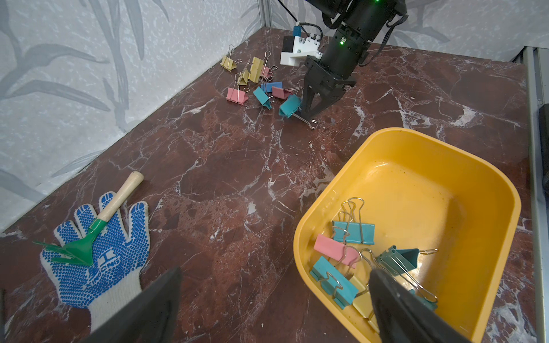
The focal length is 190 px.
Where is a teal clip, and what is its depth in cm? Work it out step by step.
Location: (289, 106)
Endpoints: (282, 115), (298, 97)
Apparent size = sqrt((298 - 282)^2 + (115 - 97)^2) = 24 px
Actual size ≈ 4.8 cm
Depth = focal length * actual size / apparent size = 190 * 4.8 / 24 = 38.0 cm
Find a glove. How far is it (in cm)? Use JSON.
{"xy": [98, 252], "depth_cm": 29.2}
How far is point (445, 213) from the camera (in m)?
0.27
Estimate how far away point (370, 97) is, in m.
0.42
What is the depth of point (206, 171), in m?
0.36
